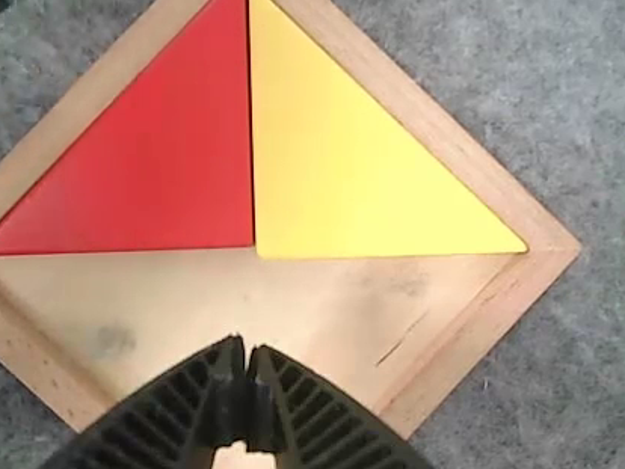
Say whether the wooden tray located at (314,305) sits closer to the lens than pixel (316,380) does. (Y/N) -> N
i need the depth for pixel (347,349)
I need it in centimeters. -> About 17.9 cm.
Measure how far pixel (5,404) and pixel (571,56) are from each other. I need it in centimeters. -> Just about 17.6 cm.
At what distance from the camera does pixel (5,404) appear (centimeters)? -> 17.4 cm or so.
